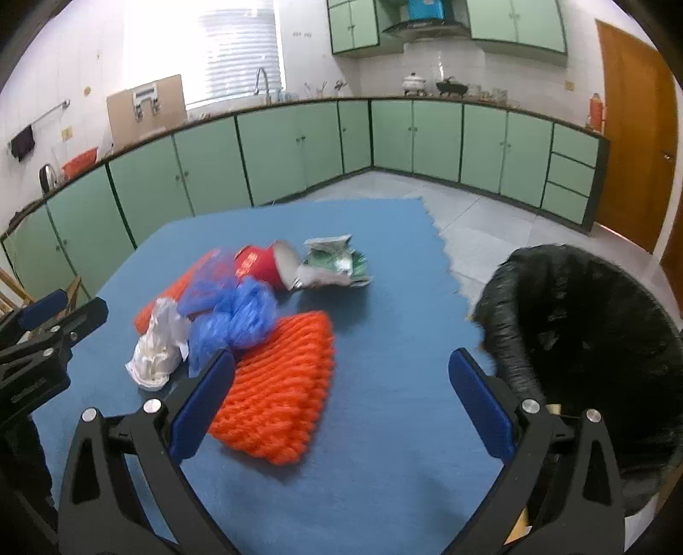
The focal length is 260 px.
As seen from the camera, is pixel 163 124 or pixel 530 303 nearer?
pixel 530 303

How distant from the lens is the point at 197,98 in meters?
1.402

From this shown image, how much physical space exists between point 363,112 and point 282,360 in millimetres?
2440

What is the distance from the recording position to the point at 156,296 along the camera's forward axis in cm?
28.6

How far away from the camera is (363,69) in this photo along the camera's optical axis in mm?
2259

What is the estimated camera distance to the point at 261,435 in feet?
0.393

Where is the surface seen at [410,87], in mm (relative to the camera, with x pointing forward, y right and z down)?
(1823, 592, -1714)

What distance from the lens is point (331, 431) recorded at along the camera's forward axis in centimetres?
15.3

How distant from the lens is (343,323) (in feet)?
0.768

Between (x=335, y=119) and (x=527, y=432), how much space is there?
7.373ft

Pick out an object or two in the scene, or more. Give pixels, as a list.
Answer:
- black bin [598, 308]
- orange foam net [282, 384]

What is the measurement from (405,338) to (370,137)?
244.9 cm

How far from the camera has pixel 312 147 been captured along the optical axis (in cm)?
181.5

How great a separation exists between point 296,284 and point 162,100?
1.757 metres

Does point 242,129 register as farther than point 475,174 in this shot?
No

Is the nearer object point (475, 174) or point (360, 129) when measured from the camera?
point (475, 174)

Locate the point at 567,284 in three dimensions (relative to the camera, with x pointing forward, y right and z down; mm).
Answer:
(253, 295, 6)

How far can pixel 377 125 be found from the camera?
210.3cm
